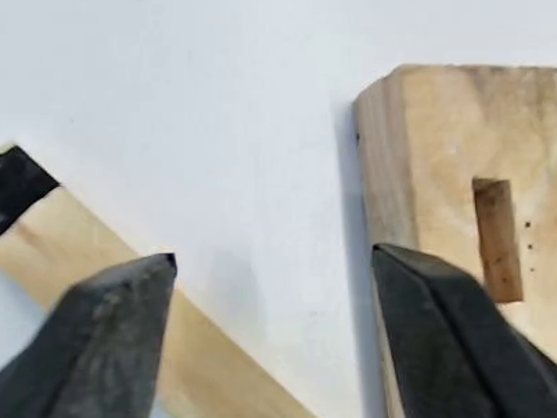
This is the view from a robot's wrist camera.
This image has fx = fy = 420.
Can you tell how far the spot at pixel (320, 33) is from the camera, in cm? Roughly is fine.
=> Roughly 15 cm
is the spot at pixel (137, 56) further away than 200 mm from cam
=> No
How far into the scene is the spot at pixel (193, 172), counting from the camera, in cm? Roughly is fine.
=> Roughly 13 cm
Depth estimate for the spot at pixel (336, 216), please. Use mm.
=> Roughly 144 mm
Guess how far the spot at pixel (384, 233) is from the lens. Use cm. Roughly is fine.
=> Roughly 14 cm
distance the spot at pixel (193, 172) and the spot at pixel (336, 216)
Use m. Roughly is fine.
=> Roughly 0.05 m
